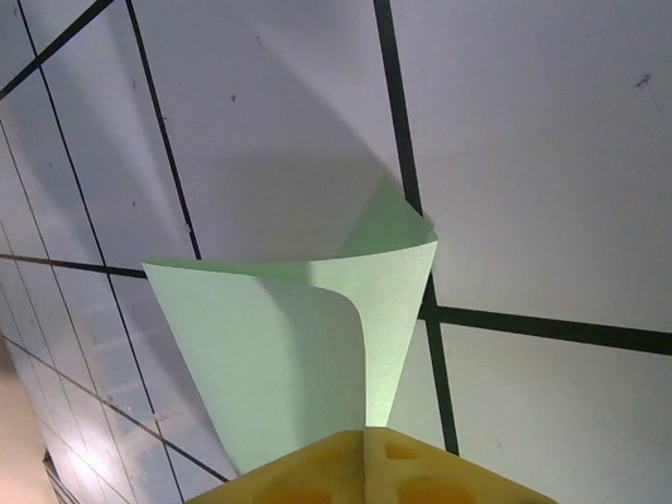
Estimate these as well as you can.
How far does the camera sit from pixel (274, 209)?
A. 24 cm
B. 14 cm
B. 14 cm
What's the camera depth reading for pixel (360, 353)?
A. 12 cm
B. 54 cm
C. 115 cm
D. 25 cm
A. 12 cm
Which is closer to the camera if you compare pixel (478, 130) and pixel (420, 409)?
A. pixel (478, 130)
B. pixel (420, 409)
A. pixel (478, 130)
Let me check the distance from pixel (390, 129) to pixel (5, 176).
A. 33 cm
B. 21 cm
A. 33 cm
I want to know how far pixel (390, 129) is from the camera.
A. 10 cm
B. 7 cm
A. 10 cm
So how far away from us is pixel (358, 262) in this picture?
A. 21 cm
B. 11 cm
B. 11 cm
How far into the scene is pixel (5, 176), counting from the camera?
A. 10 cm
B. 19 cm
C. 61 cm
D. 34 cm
D. 34 cm
